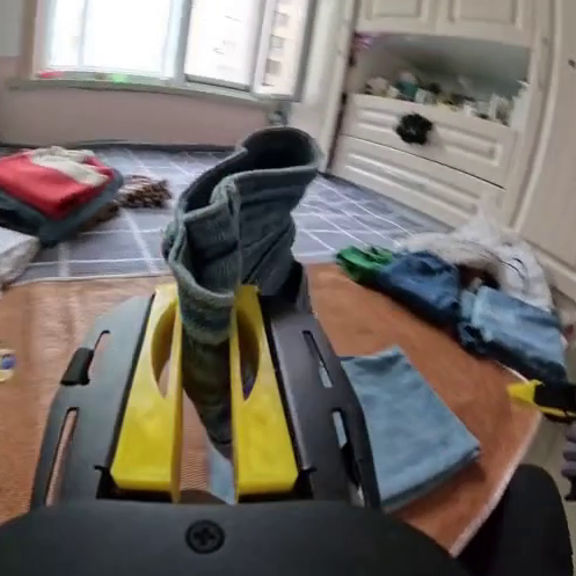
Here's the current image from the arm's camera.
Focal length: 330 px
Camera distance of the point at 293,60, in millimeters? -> It's about 3135 millimeters away.
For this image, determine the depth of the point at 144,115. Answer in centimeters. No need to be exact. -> About 288 centimeters from the camera.
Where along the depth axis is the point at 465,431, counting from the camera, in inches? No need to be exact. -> 30 inches from the camera.
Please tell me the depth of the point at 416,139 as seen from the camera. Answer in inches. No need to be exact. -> About 96 inches from the camera.
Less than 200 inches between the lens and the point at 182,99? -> Yep.
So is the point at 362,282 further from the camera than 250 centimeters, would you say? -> Nope.
